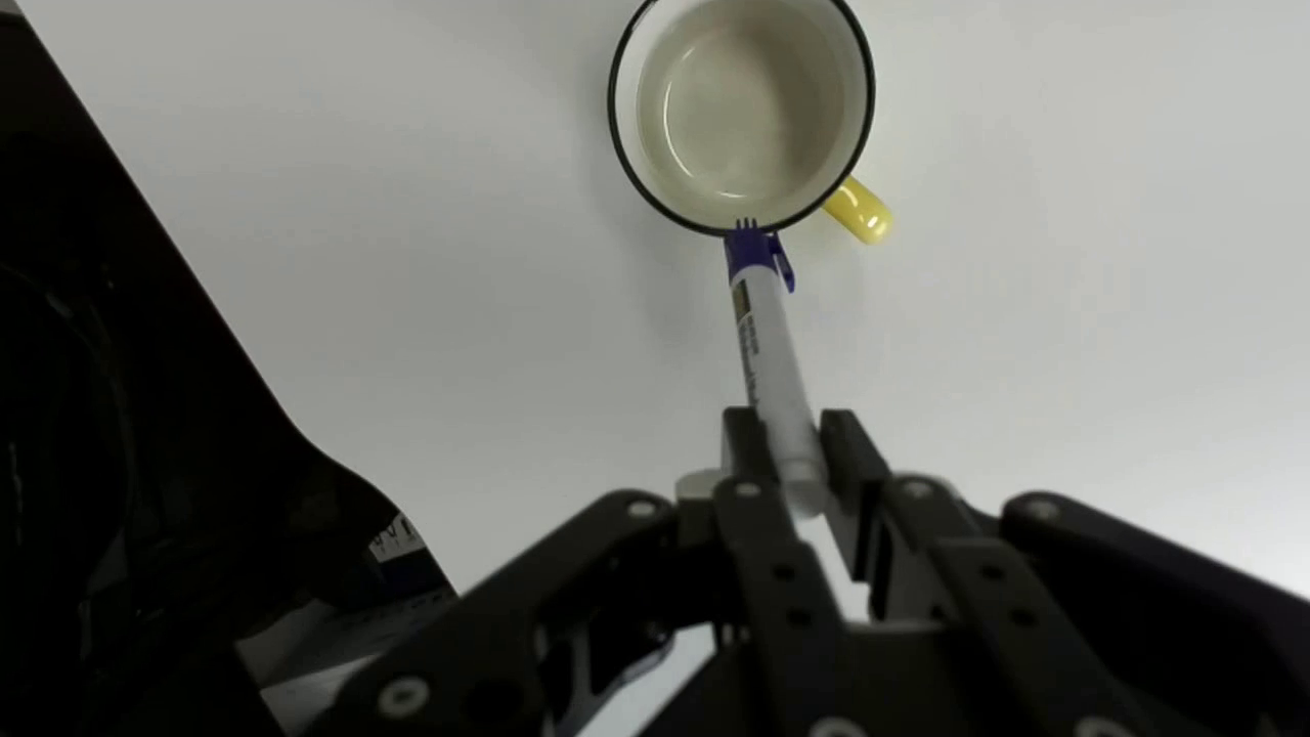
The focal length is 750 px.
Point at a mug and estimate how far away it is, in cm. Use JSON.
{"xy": [739, 73], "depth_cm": 33.1}
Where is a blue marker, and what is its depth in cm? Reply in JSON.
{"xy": [752, 247], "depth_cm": 23.0}
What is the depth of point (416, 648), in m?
0.091
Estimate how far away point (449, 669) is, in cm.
8.7
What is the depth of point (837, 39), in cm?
30.4
